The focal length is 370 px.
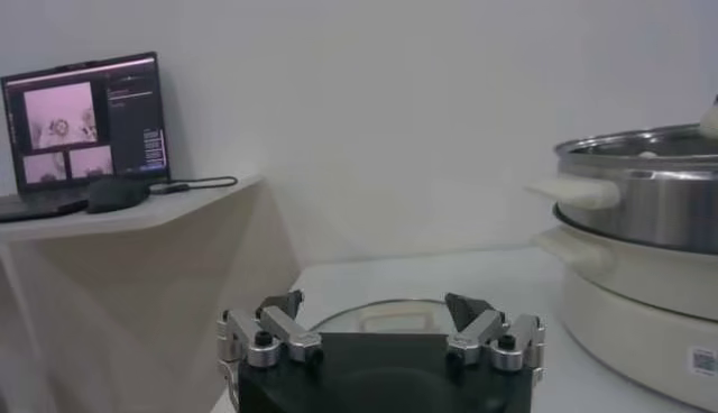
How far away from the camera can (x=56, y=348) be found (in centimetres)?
94.5

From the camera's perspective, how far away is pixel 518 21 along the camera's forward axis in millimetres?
636

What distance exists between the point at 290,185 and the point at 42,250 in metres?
0.653

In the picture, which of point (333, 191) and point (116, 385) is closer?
point (333, 191)

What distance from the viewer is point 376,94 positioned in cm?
69.7

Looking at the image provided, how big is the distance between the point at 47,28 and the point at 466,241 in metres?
0.969

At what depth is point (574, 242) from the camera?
0.372m

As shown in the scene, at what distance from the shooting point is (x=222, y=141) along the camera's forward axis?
2.499ft

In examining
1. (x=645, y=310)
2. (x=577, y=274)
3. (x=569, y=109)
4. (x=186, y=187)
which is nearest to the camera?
(x=645, y=310)

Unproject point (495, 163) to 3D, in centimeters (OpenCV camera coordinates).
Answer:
(25.3, -8.4, 69.2)

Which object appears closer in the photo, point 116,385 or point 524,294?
point 524,294

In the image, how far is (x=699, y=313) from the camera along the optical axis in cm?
29.3

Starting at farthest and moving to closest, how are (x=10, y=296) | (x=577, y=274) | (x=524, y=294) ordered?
(x=10, y=296), (x=524, y=294), (x=577, y=274)

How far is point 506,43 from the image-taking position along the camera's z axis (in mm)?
646

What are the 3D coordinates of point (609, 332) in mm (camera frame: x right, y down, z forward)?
(246, 123, 360)

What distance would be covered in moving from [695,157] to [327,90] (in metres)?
0.568

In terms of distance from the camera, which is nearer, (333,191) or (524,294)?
(524,294)

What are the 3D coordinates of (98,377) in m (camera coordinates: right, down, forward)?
(-0.683, 0.440, 0.949)

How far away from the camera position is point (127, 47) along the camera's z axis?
29.43 inches

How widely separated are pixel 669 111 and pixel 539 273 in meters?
0.369

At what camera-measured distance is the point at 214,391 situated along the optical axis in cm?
90.6

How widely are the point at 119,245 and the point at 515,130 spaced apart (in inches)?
35.02

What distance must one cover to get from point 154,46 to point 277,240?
0.465 meters
